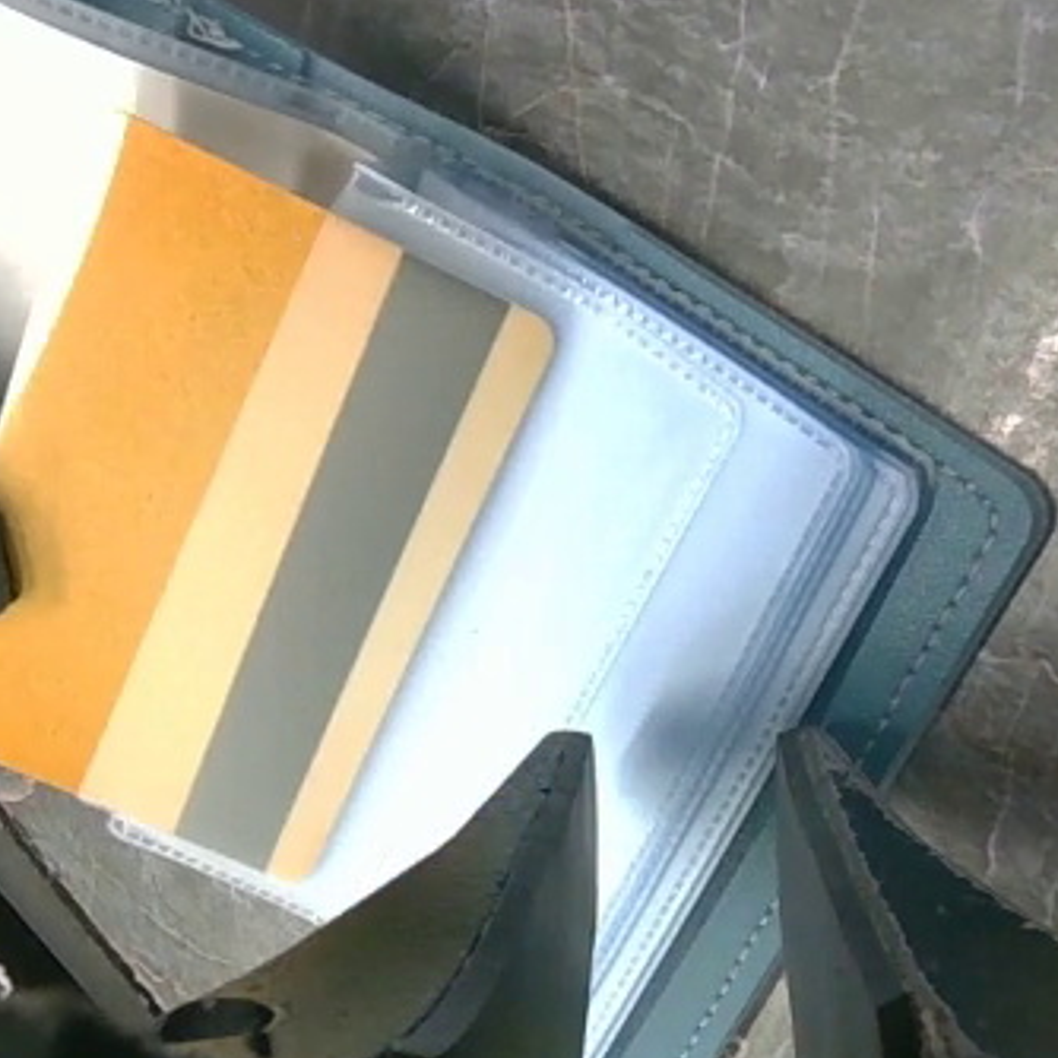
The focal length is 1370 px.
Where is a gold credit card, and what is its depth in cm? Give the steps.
Pixel: (274, 388)
Edge pixels: (4, 413), (431, 613)
Apparent size = sqrt((431 - 4)^2 + (613 - 413)^2) = 472 px
Physical size ≈ 5.3 cm
Distance from the camera = focal length * physical size / apparent size = 1370 * 5.3 / 472 = 15.4 cm
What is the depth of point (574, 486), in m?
0.157
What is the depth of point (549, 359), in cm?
15.4
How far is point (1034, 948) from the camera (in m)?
0.087
